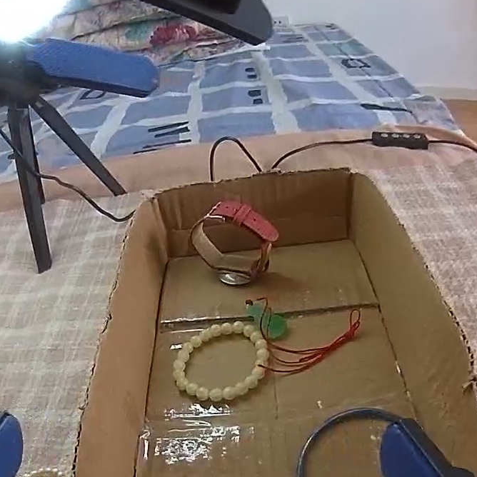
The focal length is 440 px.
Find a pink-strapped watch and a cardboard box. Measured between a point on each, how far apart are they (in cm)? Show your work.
Pink-strapped watch: at (238, 270), depth ~ 31.5 cm
Cardboard box: at (167, 466), depth ~ 22.1 cm
Gap in the image plane ~ 11.7 cm
Depth gap = 31.5 - 22.1 = 9.4 cm
Straight-line distance = sqrt(gap in the image plane**2 + depth gap**2) = sqrt(11.7**2 + 9.4**2) = 15.0 cm
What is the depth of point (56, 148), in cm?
65.5
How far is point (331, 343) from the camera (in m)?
0.26
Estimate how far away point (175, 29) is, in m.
0.94
